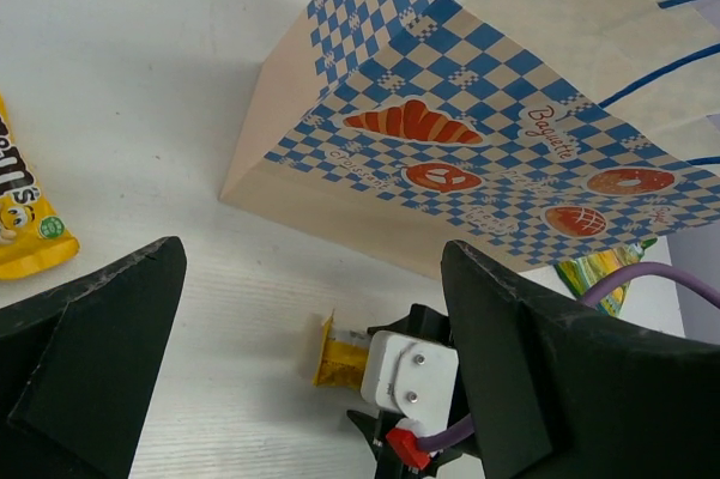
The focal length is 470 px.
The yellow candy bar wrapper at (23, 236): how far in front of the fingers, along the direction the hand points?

The approach-axis offset between the TCP and the yellow candy bar wrapper at (23, 236) is 9.2 cm.

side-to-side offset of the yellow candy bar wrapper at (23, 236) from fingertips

Relative to the jaws, the side-to-side position of the yellow candy bar wrapper at (23, 236) is 19.7 cm to the left.

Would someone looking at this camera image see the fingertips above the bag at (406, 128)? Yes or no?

No.

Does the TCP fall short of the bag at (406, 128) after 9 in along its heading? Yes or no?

No.

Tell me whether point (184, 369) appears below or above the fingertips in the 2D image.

In the 2D image, point (184, 369) is below the fingertips.

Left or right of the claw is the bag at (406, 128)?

The lateral correction needed for the bag at (406, 128) is to the right.

